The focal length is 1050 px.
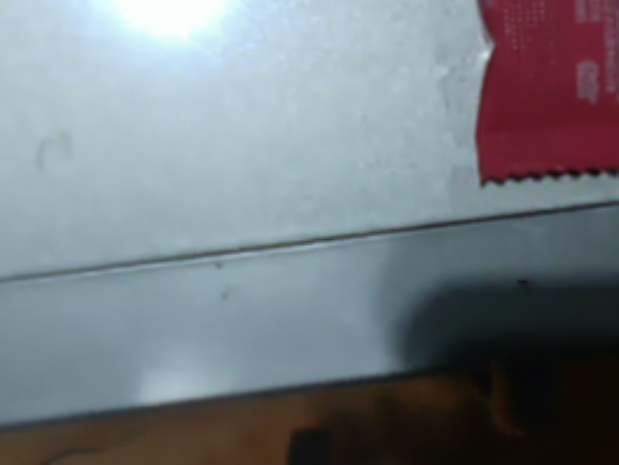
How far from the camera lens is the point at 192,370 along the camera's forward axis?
172 millimetres

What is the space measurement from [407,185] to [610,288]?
37mm

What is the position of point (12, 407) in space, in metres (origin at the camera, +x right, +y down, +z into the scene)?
(-0.048, 0.028, 0.173)

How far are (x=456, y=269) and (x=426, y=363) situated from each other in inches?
0.63

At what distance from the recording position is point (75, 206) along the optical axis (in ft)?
0.554

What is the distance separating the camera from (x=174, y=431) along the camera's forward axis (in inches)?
17.32

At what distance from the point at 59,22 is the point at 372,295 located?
0.066 meters

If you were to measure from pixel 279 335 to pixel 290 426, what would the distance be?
0.274 metres

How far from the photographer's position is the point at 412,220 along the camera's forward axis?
17.0 cm

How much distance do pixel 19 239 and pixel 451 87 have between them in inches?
2.88

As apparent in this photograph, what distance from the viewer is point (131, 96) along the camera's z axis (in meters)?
0.167

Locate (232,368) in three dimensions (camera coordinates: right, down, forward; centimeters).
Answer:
(-1.3, 2.2, 17.2)

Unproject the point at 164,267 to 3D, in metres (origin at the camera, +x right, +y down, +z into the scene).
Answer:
(-0.023, 0.006, 0.170)

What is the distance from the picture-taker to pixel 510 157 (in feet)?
0.546

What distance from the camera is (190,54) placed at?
16.7cm

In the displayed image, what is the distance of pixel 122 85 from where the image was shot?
0.167 m

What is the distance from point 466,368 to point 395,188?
32mm

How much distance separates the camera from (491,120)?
166 mm
